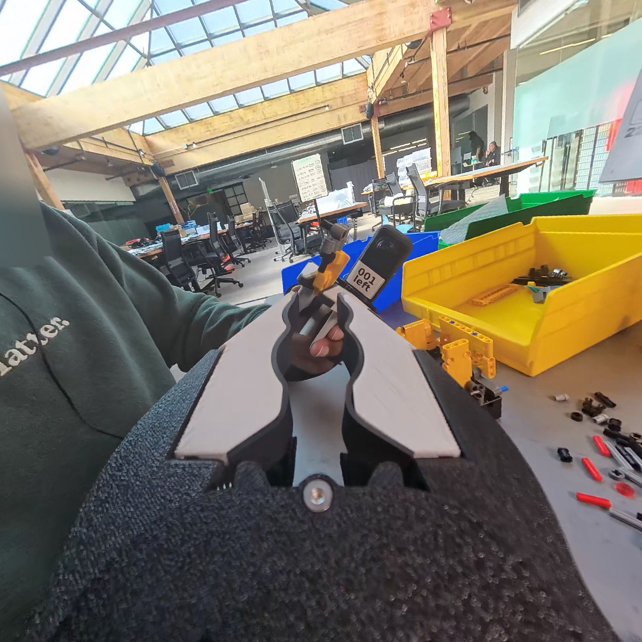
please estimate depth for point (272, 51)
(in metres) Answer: 3.979m.
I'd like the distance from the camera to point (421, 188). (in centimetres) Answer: 325.9cm or so.
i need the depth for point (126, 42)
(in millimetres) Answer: Somewhere near 4460mm.
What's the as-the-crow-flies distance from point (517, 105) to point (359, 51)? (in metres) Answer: 2.914m or so.
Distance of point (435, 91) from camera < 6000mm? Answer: Yes
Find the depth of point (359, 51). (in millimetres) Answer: About 4074mm from the camera.
